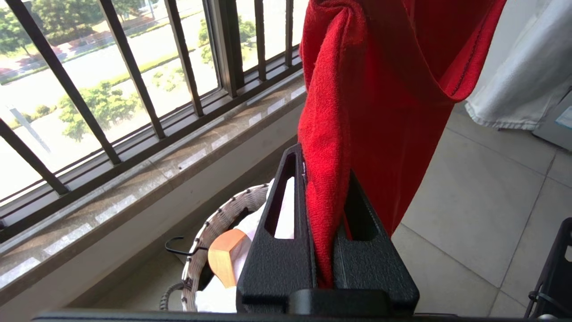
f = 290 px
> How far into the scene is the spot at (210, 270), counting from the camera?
Approximately 65.3 cm.
